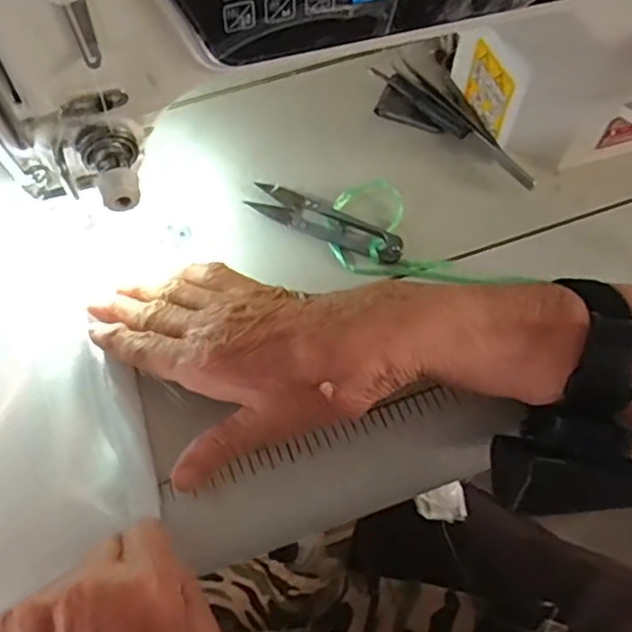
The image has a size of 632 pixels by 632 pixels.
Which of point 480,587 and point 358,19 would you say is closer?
point 358,19

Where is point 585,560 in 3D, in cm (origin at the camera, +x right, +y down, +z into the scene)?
(19.7, 17.8, 52.1)

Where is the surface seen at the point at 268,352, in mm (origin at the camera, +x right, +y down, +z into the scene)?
(-22, 15, 303)

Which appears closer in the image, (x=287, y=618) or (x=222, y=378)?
(x=222, y=378)

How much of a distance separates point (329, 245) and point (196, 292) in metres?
0.088

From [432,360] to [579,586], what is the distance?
0.300 metres

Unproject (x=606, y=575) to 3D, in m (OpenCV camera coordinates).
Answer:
(0.208, 0.184, 0.512)

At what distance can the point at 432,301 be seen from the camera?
308 mm

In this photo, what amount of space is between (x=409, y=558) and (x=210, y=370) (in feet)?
1.098

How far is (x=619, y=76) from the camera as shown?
358mm

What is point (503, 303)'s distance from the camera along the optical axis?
313 millimetres

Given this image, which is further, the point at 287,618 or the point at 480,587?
the point at 287,618

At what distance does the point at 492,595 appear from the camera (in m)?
0.513

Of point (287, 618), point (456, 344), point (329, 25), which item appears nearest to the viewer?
point (329, 25)

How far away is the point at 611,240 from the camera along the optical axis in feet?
1.294

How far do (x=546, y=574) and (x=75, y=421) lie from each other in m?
0.364

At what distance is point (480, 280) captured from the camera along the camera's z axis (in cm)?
38.4

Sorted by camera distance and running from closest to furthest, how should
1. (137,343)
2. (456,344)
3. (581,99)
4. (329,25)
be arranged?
(329,25) → (456,344) → (137,343) → (581,99)

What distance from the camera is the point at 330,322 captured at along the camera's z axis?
30.3cm

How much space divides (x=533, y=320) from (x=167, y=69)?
0.629 feet

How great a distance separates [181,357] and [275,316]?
4.9 centimetres

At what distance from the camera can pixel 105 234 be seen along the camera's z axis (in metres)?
0.388

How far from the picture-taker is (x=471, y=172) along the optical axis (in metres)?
0.414
